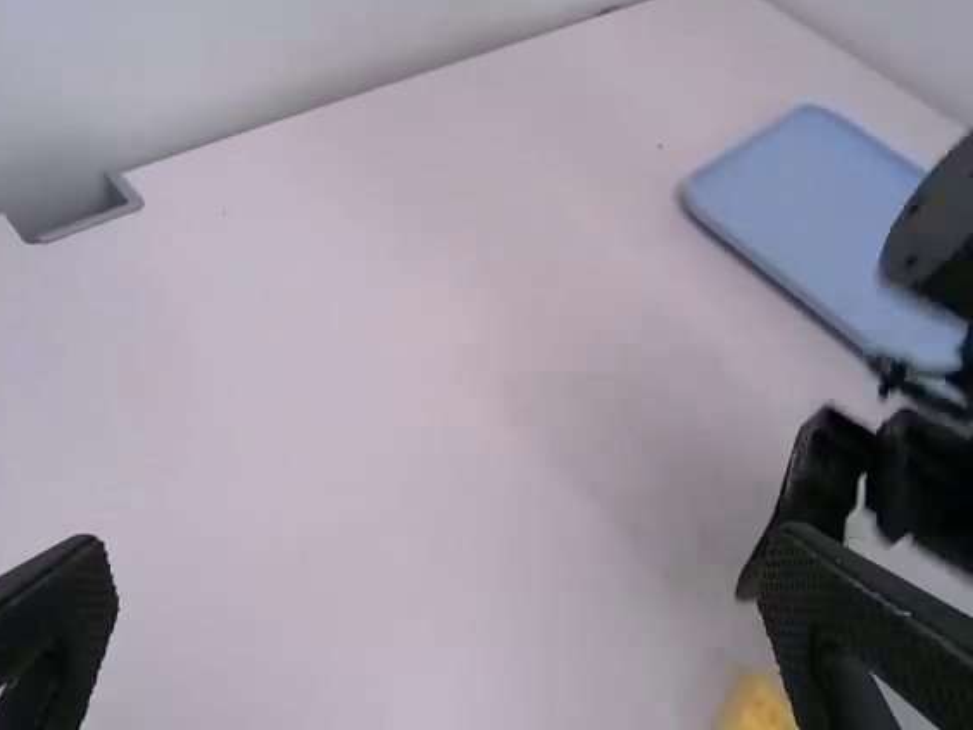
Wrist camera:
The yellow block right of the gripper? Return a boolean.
true

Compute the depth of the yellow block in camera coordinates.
28.6 cm

